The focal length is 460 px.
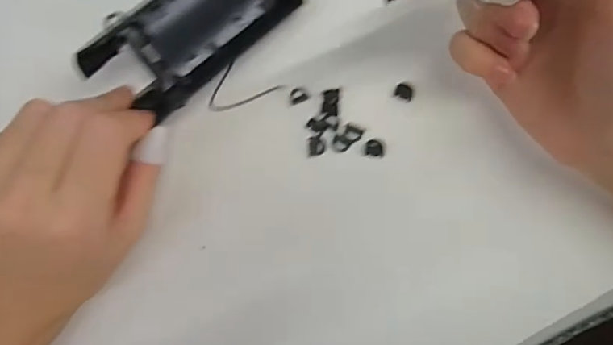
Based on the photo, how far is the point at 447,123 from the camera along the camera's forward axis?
0.244 m

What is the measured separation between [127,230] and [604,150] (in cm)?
21.0

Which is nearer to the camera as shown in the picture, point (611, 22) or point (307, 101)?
point (611, 22)

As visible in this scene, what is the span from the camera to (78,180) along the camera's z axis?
0.169 metres

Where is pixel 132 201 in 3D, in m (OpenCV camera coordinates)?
(-0.080, 0.013, 0.210)

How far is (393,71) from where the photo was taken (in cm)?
24.3

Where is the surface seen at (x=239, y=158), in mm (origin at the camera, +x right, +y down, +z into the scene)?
(-36, -7, 240)

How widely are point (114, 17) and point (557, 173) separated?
227 millimetres

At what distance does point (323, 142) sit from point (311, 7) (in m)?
0.070

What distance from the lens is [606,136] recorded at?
0.184m

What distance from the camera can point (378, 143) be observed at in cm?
24.0

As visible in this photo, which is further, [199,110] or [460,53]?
[199,110]

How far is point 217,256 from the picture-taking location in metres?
0.234

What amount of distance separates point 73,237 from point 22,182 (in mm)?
27

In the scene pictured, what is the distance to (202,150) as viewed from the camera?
0.783 feet

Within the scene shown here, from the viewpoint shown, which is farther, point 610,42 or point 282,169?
point 282,169

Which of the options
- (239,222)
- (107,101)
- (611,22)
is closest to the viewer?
(611,22)

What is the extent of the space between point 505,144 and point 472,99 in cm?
3.0

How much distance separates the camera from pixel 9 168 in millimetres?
172

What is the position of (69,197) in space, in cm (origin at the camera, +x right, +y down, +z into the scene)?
(-8.6, 0.9, 16.5)

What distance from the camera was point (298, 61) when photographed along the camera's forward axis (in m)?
0.243

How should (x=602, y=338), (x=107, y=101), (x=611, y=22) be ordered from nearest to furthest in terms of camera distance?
1. (x=611, y=22)
2. (x=107, y=101)
3. (x=602, y=338)

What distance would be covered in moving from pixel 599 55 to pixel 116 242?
214 mm
